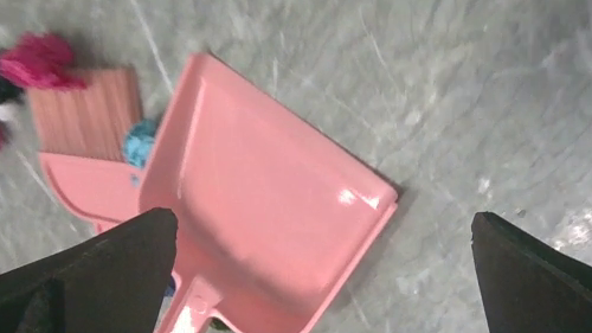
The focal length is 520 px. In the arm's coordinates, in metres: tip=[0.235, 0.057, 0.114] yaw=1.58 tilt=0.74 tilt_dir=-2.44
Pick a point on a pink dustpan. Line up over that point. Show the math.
Pink dustpan: pixel (281, 204)
Going straight down, the gripper lands at: (447, 129)
Gap right in the picture: about -0.097 m
Gap up in the picture: about -0.058 m
Picture right, in the arm's axes = (cos(yaw), sin(yaw)) = (cos(1.58), sin(1.58)) = (-0.009, 1.000)
Picture up, in the arm's axes = (-sin(yaw), cos(yaw)) = (-1.000, -0.009)
Move = gap right * picture right + gap up * picture up = -0.097 * (-0.009, 1.000) + (-0.058) * (-1.000, -0.009) = (0.059, -0.096) m
Goal = tip + move = (0.235, 0.057) + (0.059, -0.096) = (0.294, -0.039) m
Distance to move = sqrt(0.059^2 + (-0.096)^2) = 0.113 m
Lined up already (within 0.02 m)? 0.113 >= 0.02, so no
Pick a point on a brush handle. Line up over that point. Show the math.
Brush handle: pixel (96, 185)
Going straight down, the gripper lands at: (447, 129)
Gap right in the picture: about -0.260 m
Gap up in the picture: about -0.076 m
Picture right, in the arm's axes = (cos(yaw), sin(yaw)) = (cos(1.58), sin(1.58)) = (-0.009, 1.000)
Picture up, in the arm's axes = (-sin(yaw), cos(yaw)) = (-1.000, -0.009)
Move = gap right * picture right + gap up * picture up = -0.260 * (-0.009, 1.000) + (-0.076) * (-1.000, -0.009) = (0.078, -0.259) m
Goal = tip + move = (0.235, 0.057) + (0.078, -0.259) = (0.313, -0.202) m
Distance to move = sqrt(0.078^2 + (-0.259)^2) = 0.270 m
Lined up already (within 0.02 m)? 0.270 >= 0.02, so no
